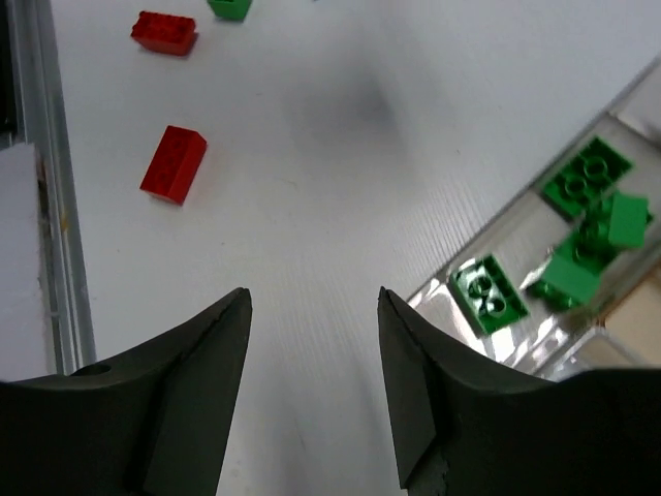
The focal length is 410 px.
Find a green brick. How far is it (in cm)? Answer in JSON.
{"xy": [565, 284], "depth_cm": 25.1}
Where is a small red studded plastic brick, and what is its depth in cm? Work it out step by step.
Pixel: (182, 147)
Edges: (160, 197), (190, 130)
Span in pixels = √((190 − 160)² + (197 − 130)²) = 73 px
Actual span ≈ 6.4 cm
Depth = focal length × actual span / span in pixels = 410 × 6.4 / 73 = 35.9 cm
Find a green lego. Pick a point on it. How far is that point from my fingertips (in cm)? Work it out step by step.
Where the fingertips would meet: at (313, 299), depth ≈ 14.9 cm
Green lego: at (485, 295), depth ≈ 27.1 cm
Forward = object depth − fingertip depth = 27.1 − 14.9 = 12.2 cm
Right of the fingertips ≈ 11.1 cm
Down from the fingertips ≈ 1.1 cm
Straight-line distance = √(forward² + right² + down²) = √(12.2² + 11.1² + 1.1²) = 16.5 cm
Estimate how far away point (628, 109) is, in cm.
30.2
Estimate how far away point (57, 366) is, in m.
0.346
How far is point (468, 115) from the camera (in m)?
0.328
